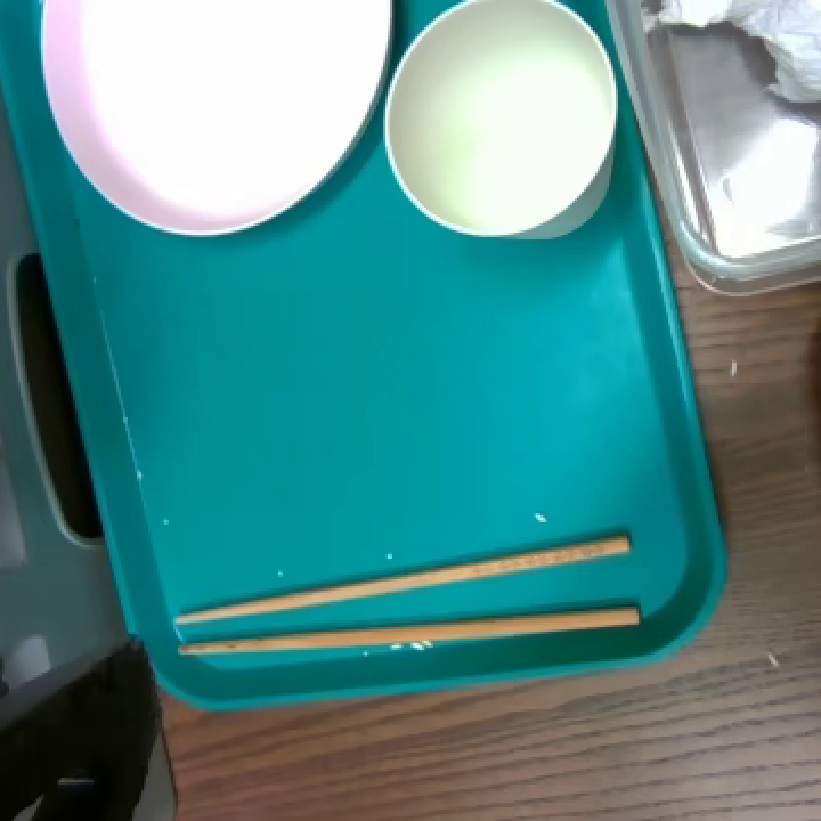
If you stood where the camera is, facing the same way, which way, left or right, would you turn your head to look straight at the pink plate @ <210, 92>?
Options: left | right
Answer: left
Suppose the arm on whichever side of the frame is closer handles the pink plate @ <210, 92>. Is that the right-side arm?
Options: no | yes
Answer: no
